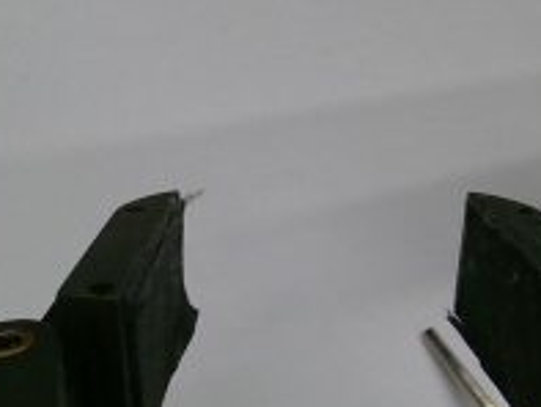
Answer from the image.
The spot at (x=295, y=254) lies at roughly 267 mm from the camera.
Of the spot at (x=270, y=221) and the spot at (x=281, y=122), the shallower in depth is the spot at (x=270, y=221).
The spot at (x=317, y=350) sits 236 mm from the camera.
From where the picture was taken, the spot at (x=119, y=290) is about 77 mm away.
